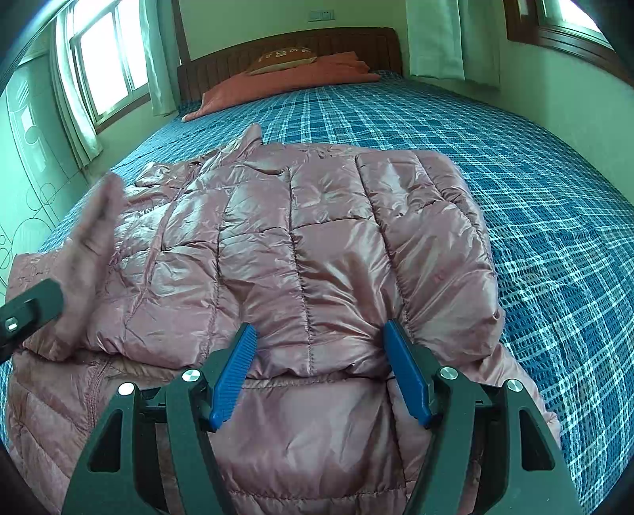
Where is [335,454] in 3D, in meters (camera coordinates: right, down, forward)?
(0.005, 0.069, 0.069)

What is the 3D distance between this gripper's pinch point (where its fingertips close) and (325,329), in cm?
2.5

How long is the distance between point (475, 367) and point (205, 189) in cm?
23.5

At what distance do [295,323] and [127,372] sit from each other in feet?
0.356

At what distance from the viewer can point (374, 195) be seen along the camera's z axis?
150 millimetres

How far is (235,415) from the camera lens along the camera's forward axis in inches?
3.22

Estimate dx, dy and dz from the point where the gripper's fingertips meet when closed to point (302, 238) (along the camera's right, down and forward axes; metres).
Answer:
(-0.011, -0.051, 0.005)

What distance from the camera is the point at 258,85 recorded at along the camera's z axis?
88.8cm

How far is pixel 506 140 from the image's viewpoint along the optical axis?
0.908ft

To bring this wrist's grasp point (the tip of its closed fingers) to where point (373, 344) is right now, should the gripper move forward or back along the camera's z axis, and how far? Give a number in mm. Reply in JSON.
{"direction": "back", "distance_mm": 31}

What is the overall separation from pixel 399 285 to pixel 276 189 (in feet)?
0.374

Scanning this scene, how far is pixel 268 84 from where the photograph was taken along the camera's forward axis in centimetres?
88.1

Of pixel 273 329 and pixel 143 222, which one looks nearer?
pixel 273 329

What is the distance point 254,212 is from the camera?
0.511 feet

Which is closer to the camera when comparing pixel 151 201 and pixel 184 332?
pixel 184 332

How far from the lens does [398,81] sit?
923 millimetres

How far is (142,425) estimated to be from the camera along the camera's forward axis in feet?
0.151

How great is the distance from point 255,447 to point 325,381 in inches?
1.59

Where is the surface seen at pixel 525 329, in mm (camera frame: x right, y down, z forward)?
(111, 35, 94)

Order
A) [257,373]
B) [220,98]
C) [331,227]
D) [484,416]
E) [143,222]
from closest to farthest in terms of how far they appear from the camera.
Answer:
[484,416]
[257,373]
[331,227]
[143,222]
[220,98]

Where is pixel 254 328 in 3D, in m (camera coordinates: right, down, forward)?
(-0.031, 0.029, 0.108)

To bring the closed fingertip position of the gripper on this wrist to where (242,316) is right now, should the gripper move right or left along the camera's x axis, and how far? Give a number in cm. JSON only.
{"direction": "left", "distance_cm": 4.0}

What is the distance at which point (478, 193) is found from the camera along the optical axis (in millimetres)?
177

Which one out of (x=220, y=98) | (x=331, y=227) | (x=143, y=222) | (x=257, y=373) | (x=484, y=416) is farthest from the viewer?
(x=220, y=98)

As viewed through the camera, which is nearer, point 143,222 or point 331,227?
point 331,227

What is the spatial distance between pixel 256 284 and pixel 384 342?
68 mm

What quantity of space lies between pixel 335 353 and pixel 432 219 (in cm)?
8.7
